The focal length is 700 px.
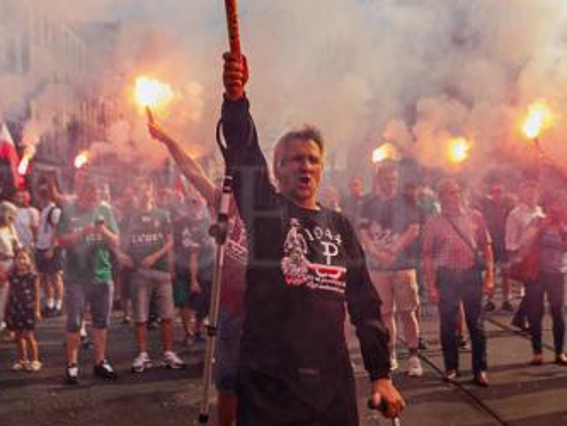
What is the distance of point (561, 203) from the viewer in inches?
286

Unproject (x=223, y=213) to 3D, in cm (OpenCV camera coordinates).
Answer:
(-25, 1, 294)

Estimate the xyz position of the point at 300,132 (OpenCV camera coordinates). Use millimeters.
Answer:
(69, -321, 2808)

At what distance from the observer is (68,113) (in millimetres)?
28560

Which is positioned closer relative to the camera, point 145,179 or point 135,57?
point 145,179

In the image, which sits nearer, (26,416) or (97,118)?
(26,416)

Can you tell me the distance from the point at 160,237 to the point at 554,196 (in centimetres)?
431

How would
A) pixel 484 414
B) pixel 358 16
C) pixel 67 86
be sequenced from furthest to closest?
pixel 67 86 > pixel 358 16 > pixel 484 414

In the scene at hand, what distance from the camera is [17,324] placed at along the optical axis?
24.1 ft

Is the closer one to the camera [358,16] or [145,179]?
[145,179]

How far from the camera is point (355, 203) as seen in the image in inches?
421

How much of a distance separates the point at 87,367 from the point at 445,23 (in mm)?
25800

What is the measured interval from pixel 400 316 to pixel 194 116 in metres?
10.5

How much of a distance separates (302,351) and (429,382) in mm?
4285

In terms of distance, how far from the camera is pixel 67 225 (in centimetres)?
710

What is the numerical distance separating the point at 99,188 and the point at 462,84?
73.5ft

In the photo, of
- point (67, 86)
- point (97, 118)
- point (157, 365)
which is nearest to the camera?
point (157, 365)

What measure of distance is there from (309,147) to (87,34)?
62.0 feet

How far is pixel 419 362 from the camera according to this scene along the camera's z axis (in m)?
6.95

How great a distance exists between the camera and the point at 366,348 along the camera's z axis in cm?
275

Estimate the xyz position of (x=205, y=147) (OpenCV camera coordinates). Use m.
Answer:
(-2.21, -1.84, 19.92)

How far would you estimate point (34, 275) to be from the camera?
23.9 feet

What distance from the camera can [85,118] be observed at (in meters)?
29.3
